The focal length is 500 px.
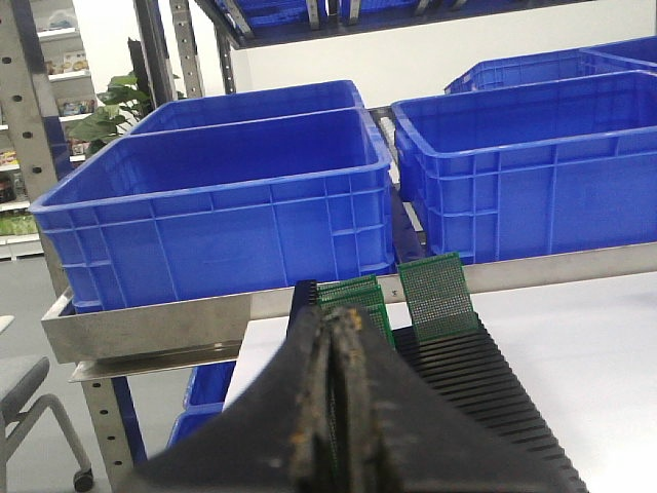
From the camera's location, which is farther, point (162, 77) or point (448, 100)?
point (162, 77)

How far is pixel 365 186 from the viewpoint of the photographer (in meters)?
0.579

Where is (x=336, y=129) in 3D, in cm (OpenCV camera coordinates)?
(1.2, -16.0, 85.6)

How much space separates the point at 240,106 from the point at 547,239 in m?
0.759

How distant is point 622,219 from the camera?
614mm

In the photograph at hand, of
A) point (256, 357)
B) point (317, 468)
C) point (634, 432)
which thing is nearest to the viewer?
point (317, 468)

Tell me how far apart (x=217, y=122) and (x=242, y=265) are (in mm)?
627

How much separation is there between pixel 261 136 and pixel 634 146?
545 mm

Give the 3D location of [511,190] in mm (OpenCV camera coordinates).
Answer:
(213, -39, 591)

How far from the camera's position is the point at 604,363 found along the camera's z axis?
459 mm

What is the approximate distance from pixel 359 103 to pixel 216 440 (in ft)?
2.850

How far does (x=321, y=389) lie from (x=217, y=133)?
0.806 m

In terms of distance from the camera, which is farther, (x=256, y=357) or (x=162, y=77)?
(x=162, y=77)

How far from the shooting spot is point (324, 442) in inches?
3.18

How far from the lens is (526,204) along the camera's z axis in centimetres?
60.0

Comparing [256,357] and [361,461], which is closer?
[361,461]

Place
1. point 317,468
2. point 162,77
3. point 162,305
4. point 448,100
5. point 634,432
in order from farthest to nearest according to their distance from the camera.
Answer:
point 162,77
point 448,100
point 162,305
point 634,432
point 317,468

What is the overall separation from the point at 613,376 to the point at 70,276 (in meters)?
0.586

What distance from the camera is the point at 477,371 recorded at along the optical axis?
0.414 metres

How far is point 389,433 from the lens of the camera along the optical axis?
6.6 centimetres

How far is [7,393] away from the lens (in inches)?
48.39

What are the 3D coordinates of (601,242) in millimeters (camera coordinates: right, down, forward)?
(335, 24, 626)

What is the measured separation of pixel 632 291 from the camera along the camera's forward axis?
0.579m
